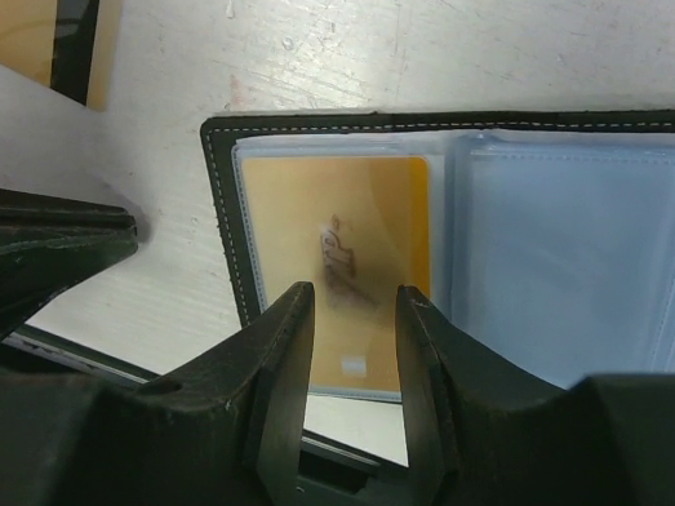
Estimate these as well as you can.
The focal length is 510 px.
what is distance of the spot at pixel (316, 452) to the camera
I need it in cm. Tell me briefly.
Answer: Close to 22.8 centimeters.
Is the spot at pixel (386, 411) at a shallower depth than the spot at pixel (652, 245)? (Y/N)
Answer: N.
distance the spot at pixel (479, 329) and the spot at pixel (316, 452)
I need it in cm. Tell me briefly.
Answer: Close to 11.1 centimeters.
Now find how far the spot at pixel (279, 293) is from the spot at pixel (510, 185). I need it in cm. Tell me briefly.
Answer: 8.2 centimeters or so.
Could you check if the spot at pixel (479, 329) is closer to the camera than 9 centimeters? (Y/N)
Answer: N.
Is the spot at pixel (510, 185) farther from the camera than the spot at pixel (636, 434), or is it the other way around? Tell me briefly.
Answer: The spot at pixel (510, 185), by depth.
